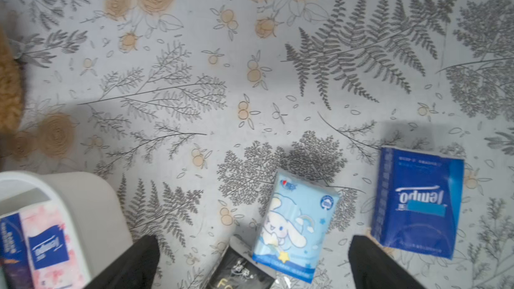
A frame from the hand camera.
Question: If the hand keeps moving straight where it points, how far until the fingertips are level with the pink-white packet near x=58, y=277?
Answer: approx. 4.1 cm

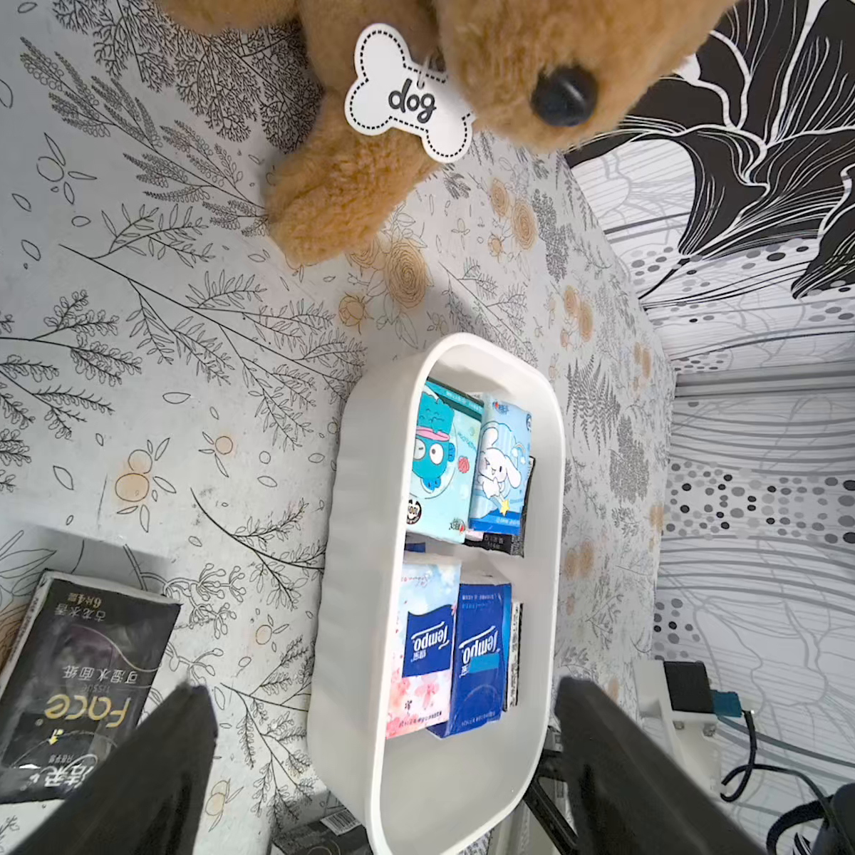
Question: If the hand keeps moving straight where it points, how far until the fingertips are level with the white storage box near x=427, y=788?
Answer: approx. 9.0 cm

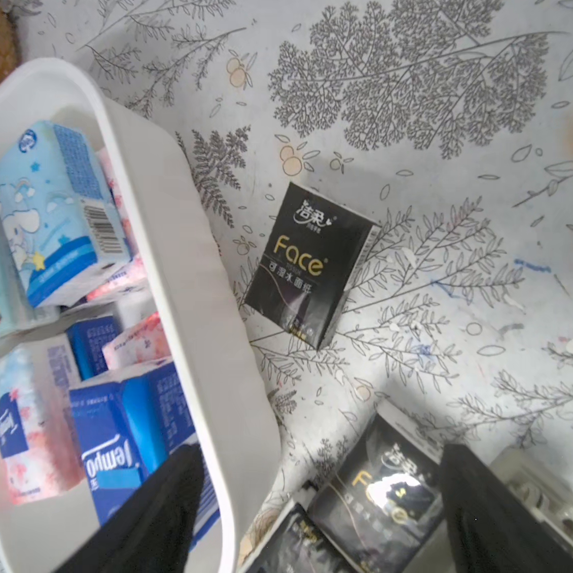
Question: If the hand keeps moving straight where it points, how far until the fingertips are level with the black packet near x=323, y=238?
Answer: approx. 8.2 cm

